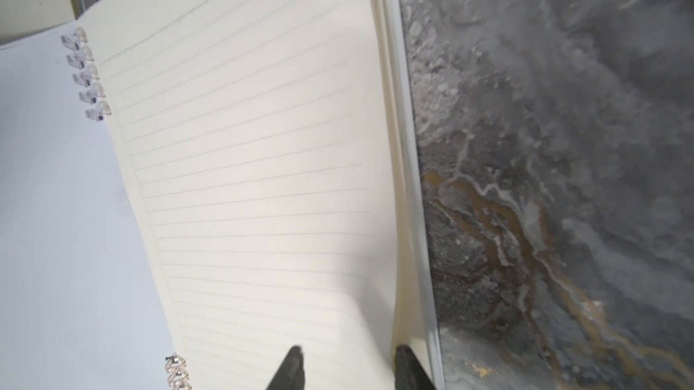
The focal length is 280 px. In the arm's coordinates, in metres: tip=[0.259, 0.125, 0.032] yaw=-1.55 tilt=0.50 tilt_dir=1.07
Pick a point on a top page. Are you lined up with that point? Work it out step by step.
Top page: pixel (244, 175)
Where the gripper would land: (381, 318)
Error right in the image ≈ -0.067 m
Error up in the image ≈ 0.054 m
Image right, in the arm's axes = (cos(yaw), sin(yaw)) = (cos(-1.55), sin(-1.55)) = (0.021, -1.000)
Image up, in the arm's axes = (-sin(yaw), cos(yaw)) = (1.000, 0.021)
Move = error right × image right + error up × image up = -0.067 × (0.021, -1.000) + 0.054 × (1.000, 0.021) = (0.053, 0.068) m
Target = tip + move = (0.259, 0.125) + (0.053, 0.068) = (0.312, 0.193) m
Length of the move = √(0.053² + 0.068²) = 0.086 m
Lined up (within 0.02 m)? 0.086 ≥ 0.02, so no
